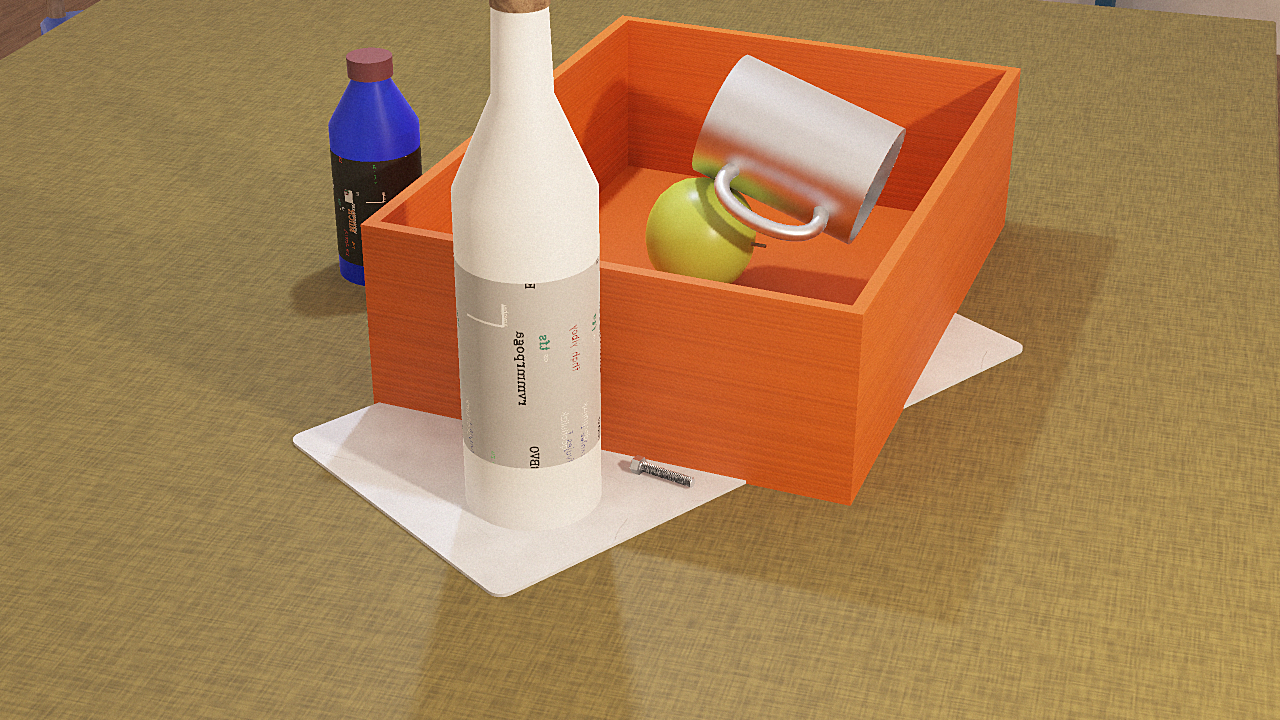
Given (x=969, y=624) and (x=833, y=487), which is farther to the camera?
(x=833, y=487)

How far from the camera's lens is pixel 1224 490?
1077 millimetres

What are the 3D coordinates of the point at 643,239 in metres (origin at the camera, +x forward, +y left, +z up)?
(1.357, -0.002, 0.086)

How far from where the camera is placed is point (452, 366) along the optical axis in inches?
44.19

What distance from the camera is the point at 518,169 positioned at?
0.943 metres

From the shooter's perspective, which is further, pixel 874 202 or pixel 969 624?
pixel 874 202

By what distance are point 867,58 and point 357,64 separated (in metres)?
0.367

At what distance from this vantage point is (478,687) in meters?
0.921

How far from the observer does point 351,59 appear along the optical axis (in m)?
1.241

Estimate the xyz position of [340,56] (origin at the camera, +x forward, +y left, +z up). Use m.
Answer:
(1.694, 0.266, 0.270)

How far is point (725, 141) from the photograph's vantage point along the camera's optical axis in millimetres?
1218

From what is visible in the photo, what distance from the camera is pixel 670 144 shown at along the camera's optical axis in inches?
57.12

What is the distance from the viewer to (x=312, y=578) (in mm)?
1000

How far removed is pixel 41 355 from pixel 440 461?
29.5 cm

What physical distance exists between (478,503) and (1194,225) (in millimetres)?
626

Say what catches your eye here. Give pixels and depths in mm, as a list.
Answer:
- bolt (659,471): 1077 mm
- bottle (527,292): 965 mm

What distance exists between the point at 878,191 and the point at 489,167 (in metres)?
0.403
